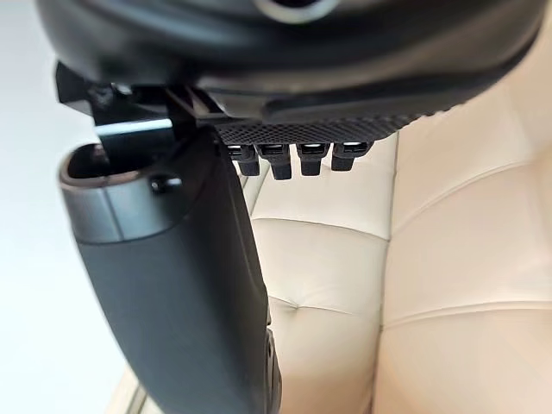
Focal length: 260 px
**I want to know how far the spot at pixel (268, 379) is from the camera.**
80 mm.

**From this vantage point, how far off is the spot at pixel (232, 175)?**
65 mm.

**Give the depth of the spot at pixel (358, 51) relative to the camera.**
43 mm.

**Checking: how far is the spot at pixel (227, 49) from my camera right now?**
42 mm.

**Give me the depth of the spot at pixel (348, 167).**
136 mm.

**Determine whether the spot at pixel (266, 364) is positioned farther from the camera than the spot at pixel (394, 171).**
No.

